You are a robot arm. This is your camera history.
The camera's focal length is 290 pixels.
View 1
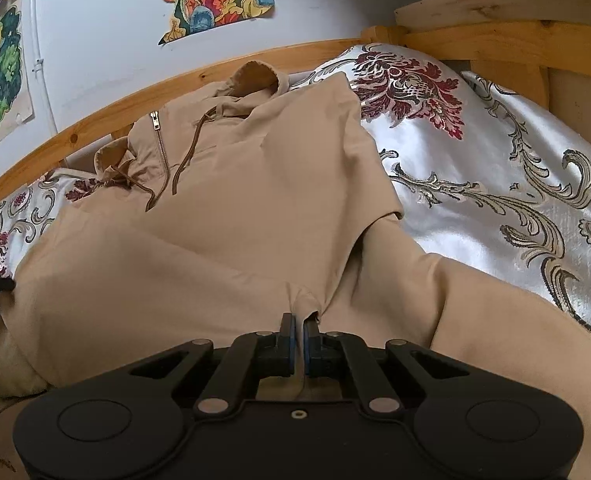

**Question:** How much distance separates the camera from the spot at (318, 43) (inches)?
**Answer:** approx. 17.2 inches

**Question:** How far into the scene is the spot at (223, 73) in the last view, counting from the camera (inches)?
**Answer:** approx. 17.3 inches

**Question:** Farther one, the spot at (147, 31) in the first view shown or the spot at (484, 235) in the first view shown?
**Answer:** the spot at (147, 31) in the first view shown

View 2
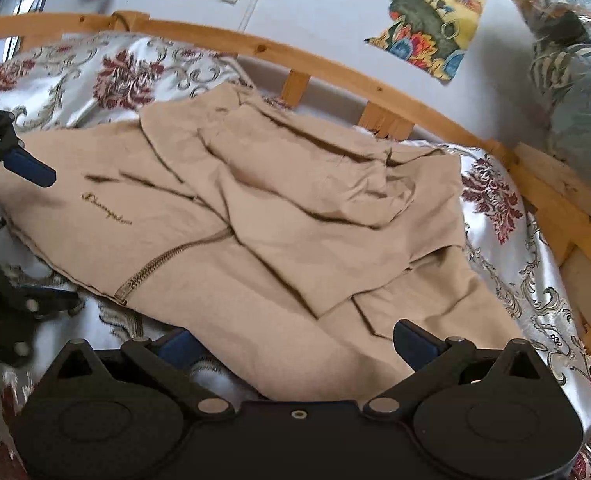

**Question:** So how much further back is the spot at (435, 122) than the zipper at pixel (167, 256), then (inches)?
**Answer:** approx. 15.3 inches

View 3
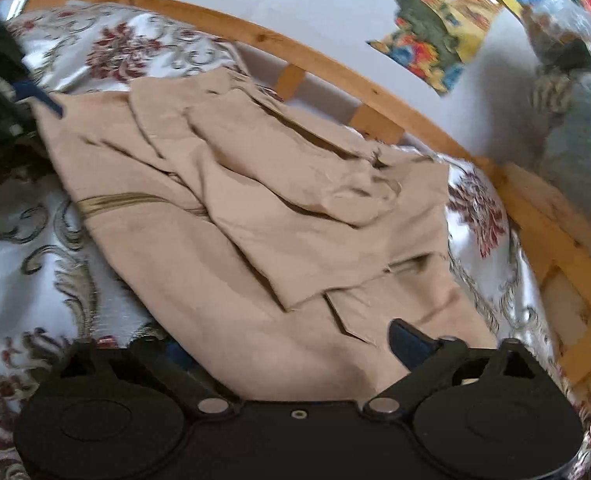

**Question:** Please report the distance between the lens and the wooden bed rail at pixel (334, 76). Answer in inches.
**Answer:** approx. 22.5 inches

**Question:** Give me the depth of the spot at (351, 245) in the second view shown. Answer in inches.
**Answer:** approx. 12.4 inches

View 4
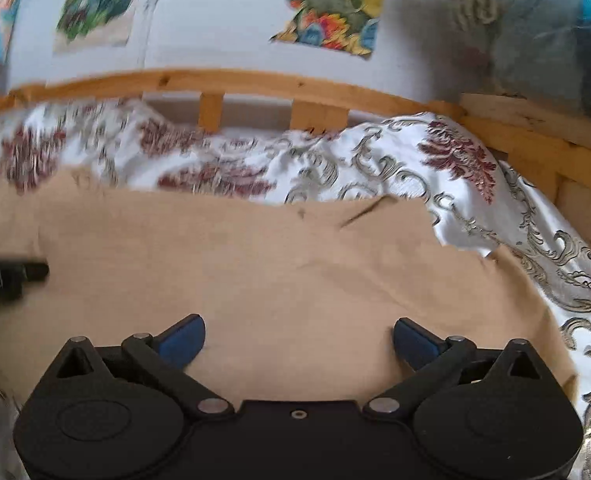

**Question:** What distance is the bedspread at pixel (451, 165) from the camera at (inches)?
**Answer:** approx. 14.4 inches

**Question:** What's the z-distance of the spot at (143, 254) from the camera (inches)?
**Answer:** approx. 8.5 inches

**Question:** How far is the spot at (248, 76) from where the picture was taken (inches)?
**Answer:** approx. 20.4 inches

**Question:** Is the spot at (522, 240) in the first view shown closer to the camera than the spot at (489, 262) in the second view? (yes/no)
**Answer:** yes

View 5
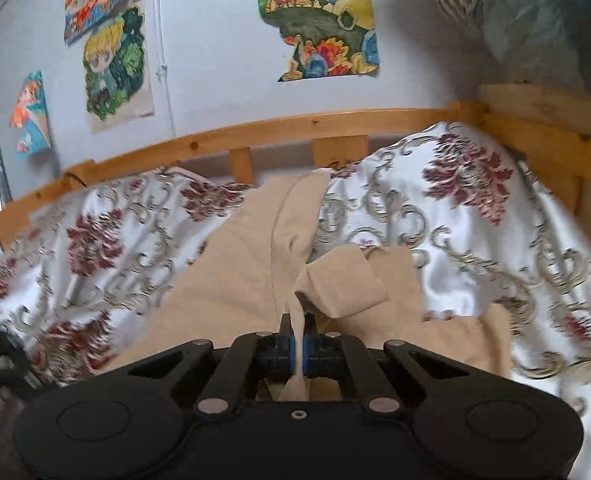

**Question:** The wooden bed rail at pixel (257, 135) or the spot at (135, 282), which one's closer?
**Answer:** the spot at (135, 282)

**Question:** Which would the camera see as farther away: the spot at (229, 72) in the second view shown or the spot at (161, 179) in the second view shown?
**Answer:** the spot at (229, 72) in the second view shown

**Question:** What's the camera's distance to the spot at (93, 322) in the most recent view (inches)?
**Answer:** approx. 13.4 inches

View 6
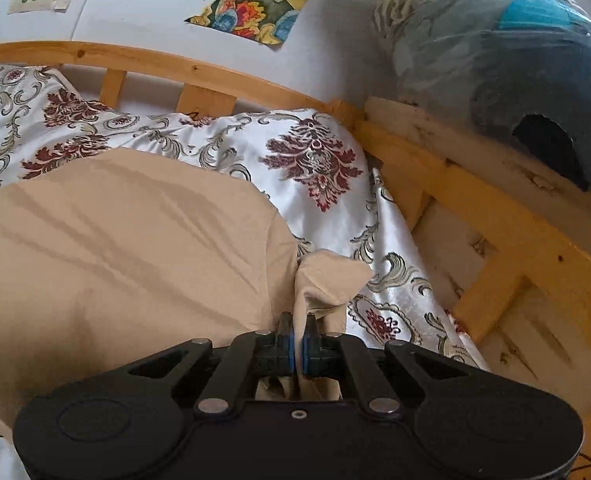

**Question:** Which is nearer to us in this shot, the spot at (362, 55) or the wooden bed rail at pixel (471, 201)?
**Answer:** the wooden bed rail at pixel (471, 201)

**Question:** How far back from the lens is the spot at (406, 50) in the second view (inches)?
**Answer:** approx. 22.6 inches

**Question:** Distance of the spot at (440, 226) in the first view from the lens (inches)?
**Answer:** approx. 6.6 inches

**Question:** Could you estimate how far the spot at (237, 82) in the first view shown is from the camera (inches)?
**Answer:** approx. 15.3 inches

